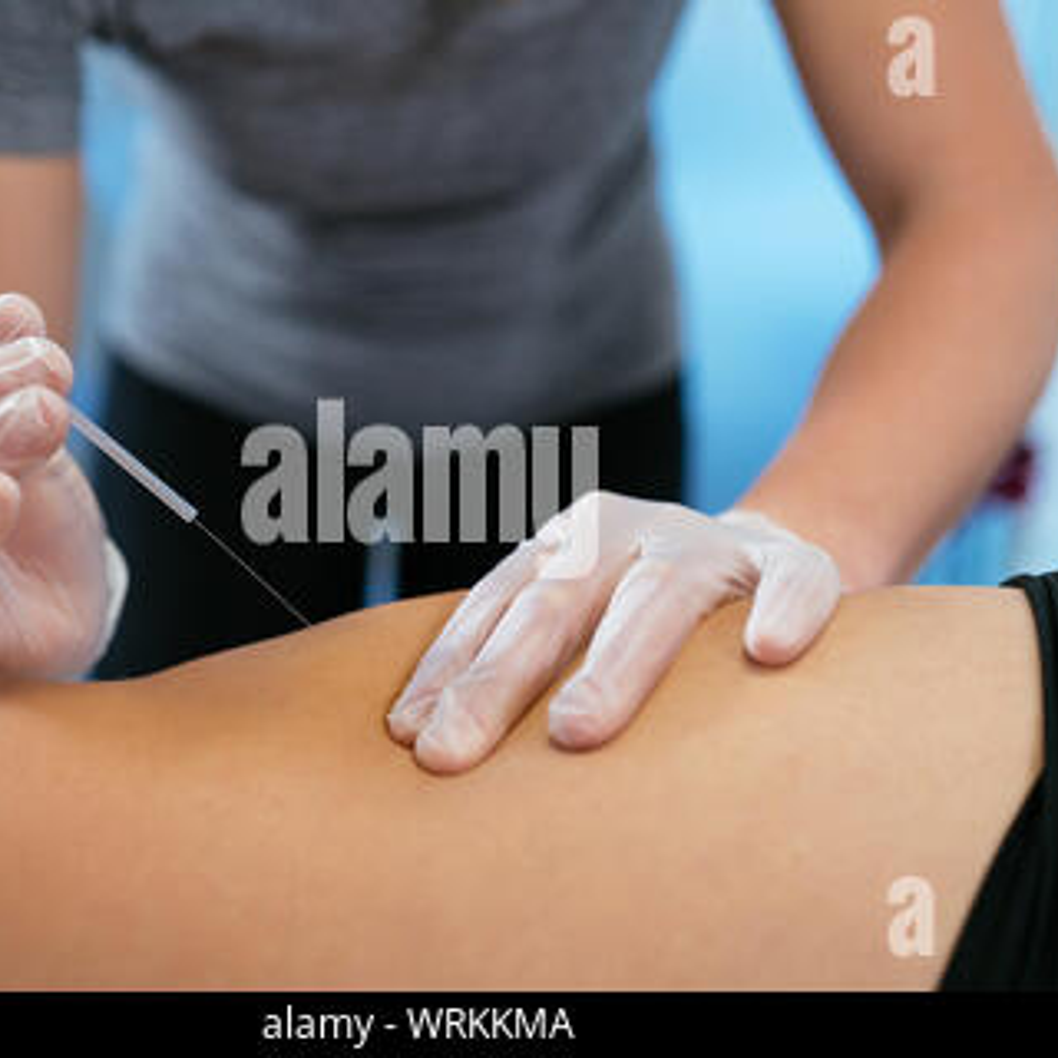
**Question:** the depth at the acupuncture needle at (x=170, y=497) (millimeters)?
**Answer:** 884 millimeters

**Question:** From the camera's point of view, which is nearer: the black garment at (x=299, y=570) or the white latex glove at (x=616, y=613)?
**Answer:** The white latex glove

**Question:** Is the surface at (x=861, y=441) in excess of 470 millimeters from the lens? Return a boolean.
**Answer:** True

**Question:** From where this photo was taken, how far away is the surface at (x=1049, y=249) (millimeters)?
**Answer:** 1046 millimeters

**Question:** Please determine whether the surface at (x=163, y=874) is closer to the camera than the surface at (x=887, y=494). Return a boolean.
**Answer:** True

